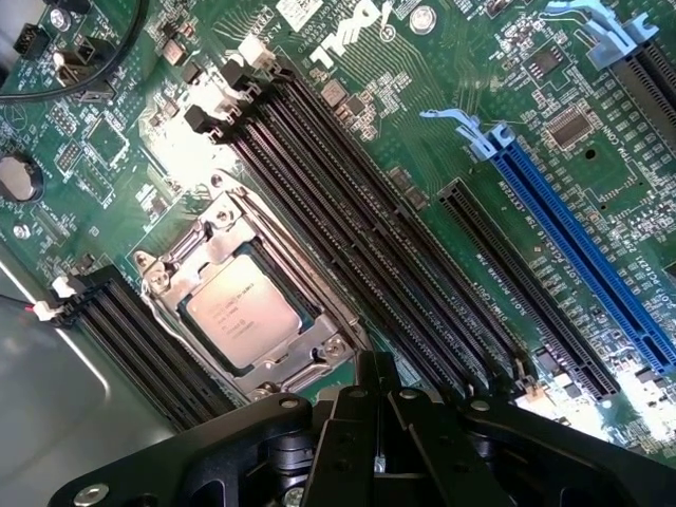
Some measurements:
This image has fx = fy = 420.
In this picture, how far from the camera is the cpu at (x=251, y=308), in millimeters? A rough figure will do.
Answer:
170 mm
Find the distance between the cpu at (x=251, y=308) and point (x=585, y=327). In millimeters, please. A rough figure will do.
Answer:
125 mm
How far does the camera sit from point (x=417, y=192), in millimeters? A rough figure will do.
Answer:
145 mm
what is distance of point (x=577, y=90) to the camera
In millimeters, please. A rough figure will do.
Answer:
124 mm
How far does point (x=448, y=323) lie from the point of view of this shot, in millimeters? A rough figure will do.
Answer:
153 mm
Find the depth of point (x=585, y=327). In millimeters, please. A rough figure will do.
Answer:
144 mm
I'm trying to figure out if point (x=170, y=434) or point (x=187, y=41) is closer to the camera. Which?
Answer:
point (x=187, y=41)
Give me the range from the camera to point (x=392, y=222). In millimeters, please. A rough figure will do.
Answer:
149 mm
